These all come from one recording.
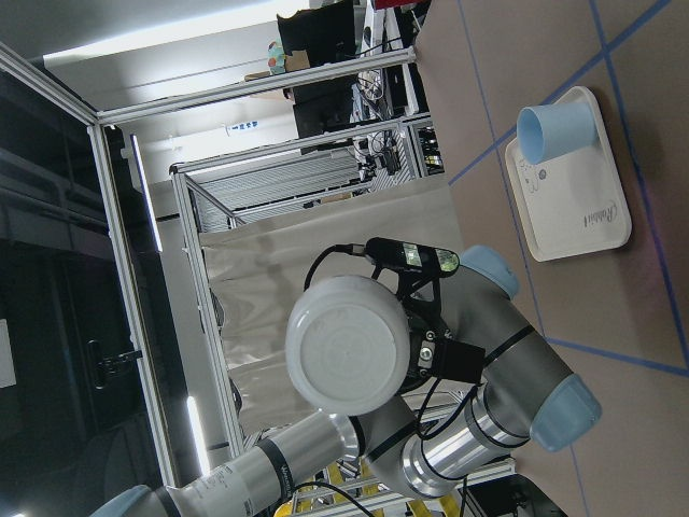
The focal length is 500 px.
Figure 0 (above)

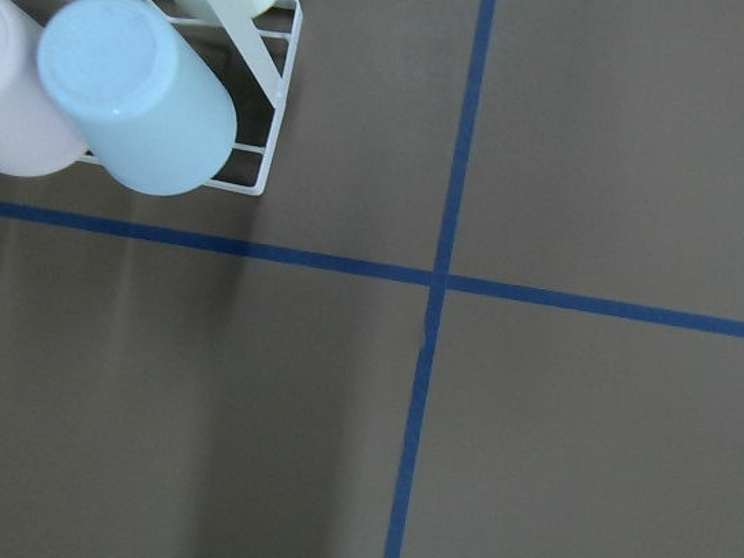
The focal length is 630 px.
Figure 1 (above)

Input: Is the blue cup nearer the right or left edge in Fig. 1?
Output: left
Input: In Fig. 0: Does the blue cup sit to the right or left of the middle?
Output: right
